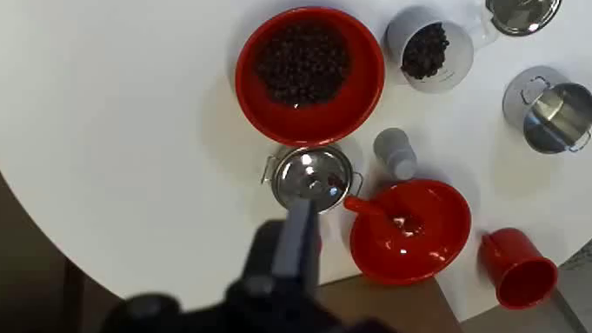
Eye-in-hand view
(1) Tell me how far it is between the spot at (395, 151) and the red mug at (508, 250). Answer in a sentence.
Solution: The vector from the spot at (395, 151) to the red mug at (508, 250) has a length of 22.9 cm.
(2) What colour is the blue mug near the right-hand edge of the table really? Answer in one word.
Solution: Red
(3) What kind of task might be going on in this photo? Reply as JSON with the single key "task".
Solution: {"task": "moving or scooping dark beans between containers"}
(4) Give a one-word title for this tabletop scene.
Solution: Kitchenware
